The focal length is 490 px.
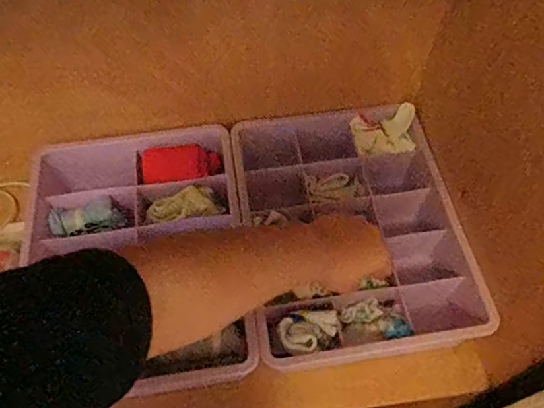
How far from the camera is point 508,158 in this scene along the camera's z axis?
23.41 inches

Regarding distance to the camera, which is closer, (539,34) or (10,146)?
(539,34)

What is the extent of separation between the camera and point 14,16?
50.7cm

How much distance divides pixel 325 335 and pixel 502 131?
33.3 cm

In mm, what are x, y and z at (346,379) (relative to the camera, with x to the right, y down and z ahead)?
(80, 191, 530)

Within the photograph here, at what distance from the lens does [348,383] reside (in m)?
0.53

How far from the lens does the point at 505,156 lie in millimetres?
598

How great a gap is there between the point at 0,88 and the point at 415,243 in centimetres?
52.9

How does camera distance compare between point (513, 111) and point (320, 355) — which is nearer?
point (320, 355)

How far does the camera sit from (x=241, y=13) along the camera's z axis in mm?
642

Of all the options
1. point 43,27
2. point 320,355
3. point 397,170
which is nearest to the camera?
point 320,355

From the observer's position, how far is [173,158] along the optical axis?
614 millimetres

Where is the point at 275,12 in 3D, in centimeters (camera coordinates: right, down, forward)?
(0.5, -25.0, 64.0)

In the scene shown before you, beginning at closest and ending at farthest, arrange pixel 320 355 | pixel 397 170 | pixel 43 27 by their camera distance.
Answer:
pixel 320 355, pixel 43 27, pixel 397 170

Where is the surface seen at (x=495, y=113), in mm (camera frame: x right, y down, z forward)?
(273, -110, 597)

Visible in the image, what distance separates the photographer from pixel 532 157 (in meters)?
0.58

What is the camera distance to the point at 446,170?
0.64 metres

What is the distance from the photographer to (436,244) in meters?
0.59

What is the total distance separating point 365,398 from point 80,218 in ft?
1.26

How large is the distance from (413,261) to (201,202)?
0.27 m

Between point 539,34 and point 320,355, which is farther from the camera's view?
point 539,34

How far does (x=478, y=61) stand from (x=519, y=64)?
45 millimetres

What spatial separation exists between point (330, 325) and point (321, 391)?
83mm
